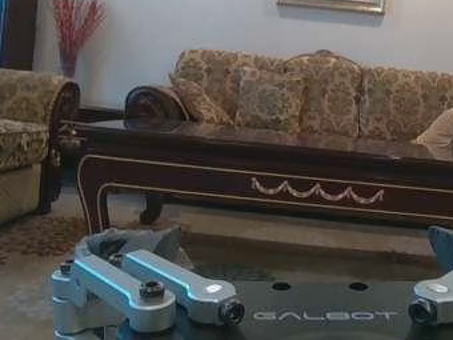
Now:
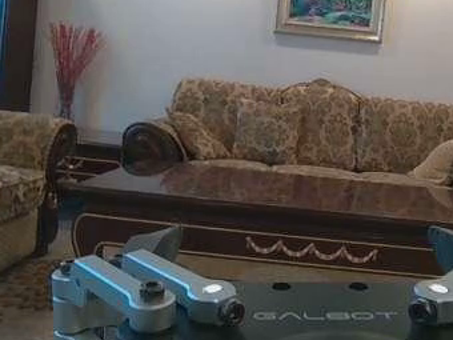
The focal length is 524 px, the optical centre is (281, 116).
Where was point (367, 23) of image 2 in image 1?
out of view
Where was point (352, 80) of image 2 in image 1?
[355, 51]
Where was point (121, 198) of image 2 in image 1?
[126, 138]
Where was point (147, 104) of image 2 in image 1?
[149, 76]
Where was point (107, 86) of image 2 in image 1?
[109, 58]
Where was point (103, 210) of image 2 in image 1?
[107, 150]
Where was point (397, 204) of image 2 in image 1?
[403, 151]
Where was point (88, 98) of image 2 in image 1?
[90, 70]
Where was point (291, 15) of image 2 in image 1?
out of view
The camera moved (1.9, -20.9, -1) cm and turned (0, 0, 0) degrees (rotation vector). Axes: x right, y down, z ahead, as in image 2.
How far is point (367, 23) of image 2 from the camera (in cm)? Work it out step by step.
In image 1: out of view, so can't triangulate
Estimated depth ~ 388.4 cm
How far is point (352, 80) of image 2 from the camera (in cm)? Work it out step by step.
In image 1: (355, 51)
Lens distortion: small
Without the rotation = (355, 51) rotated by (0, 0, 0) degrees = (355, 51)
Disparity in y = 51 - 80 = -29 px
Pixels from centre = 51 - 116 = -65 px
Depth = (focal length * move down - pixels from centre * move ahead) / disparity = (524 * (-20.9) - (-65) * (-1)) / (-29) = (-10951.6 - 65) / (-29) = -11016.6 / (-29) = 379.9 cm
